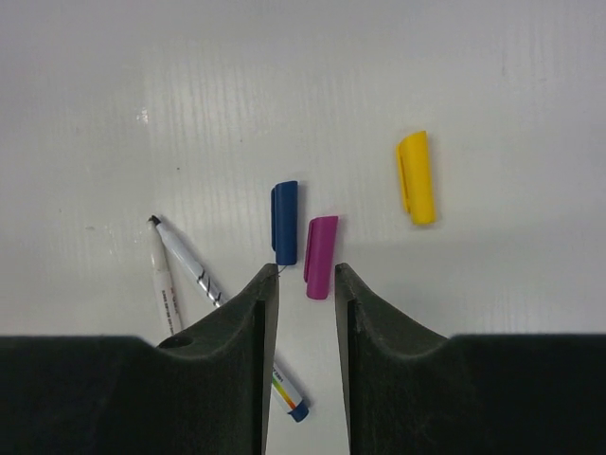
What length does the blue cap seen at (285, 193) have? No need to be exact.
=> 0.04m.
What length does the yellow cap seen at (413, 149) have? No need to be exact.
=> 0.04m.
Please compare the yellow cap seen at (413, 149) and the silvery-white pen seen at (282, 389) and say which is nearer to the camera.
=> The yellow cap.
